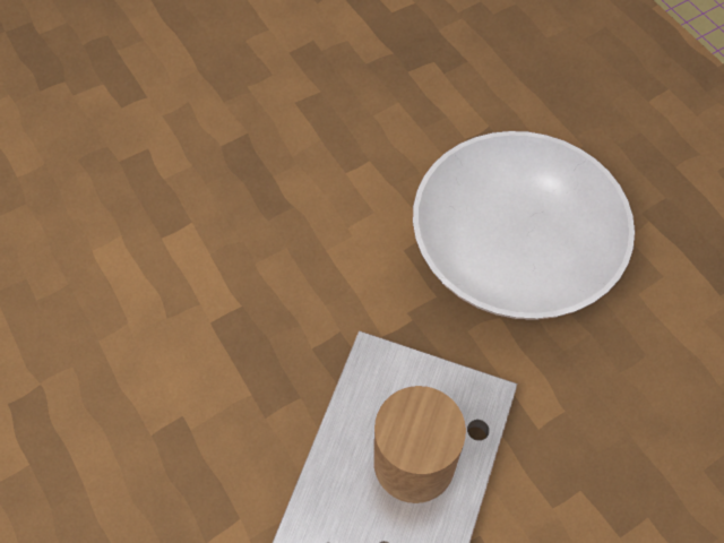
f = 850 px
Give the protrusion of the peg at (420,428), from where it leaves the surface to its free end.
5.3 cm.
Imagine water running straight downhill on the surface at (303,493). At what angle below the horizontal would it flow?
0 degrees.
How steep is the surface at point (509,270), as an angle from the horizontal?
0 degrees.
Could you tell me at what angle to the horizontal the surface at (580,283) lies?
38 degrees.
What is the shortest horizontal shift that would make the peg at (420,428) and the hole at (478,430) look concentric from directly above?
3.7 cm.
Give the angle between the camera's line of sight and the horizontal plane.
61 degrees.
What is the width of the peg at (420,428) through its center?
4.1 cm.
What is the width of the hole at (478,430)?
1.2 cm.
